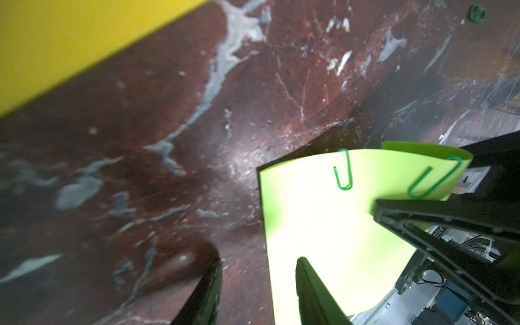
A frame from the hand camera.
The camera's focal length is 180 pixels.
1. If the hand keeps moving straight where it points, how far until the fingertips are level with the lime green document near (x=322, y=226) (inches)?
1.1 inches.
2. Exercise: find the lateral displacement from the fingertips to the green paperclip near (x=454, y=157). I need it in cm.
Right 10.5 centimeters.
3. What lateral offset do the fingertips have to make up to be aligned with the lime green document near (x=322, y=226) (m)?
Right 0.041 meters.
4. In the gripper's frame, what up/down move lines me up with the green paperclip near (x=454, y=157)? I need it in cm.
Up 4.6 centimeters.
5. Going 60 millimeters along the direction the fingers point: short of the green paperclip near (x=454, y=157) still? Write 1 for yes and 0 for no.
0
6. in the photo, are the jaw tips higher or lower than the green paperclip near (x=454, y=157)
Lower.
